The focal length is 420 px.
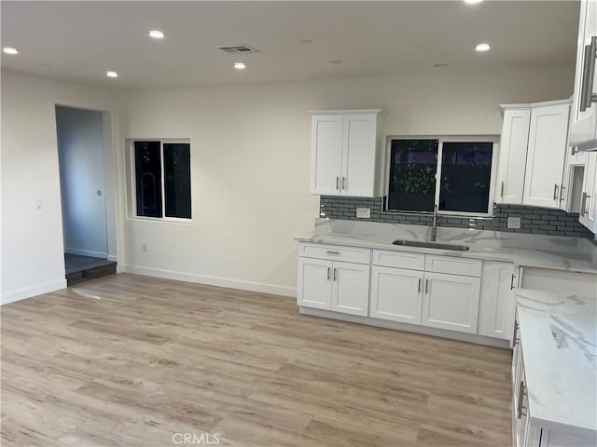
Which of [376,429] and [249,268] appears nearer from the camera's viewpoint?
[376,429]

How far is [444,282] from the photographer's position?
398cm

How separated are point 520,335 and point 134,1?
2.88 meters

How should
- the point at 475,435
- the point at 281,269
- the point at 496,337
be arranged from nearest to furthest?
the point at 475,435 → the point at 496,337 → the point at 281,269

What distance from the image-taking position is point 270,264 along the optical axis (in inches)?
212

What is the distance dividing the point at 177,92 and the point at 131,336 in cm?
328

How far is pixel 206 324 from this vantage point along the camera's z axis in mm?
4355

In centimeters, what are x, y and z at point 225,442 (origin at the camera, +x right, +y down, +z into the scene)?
(-44, 132, 251)

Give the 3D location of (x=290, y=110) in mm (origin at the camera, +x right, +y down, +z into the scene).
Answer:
(-95, -1364, 5035)

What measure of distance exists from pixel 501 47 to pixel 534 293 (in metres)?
2.01

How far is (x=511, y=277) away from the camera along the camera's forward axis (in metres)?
3.73

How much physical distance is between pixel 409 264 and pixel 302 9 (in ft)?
8.22

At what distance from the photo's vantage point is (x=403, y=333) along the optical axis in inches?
165

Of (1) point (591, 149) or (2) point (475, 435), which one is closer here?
(1) point (591, 149)

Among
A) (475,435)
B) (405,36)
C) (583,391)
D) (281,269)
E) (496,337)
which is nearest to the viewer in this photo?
(583,391)

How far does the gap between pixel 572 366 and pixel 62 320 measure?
450 centimetres

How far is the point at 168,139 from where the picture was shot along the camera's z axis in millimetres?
5852

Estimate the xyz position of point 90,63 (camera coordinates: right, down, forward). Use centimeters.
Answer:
(-213, -164, 428)

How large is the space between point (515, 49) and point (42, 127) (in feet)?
16.9

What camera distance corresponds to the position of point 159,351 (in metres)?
3.71

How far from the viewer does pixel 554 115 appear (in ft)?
11.6

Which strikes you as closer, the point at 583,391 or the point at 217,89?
the point at 583,391

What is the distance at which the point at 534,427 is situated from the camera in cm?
142
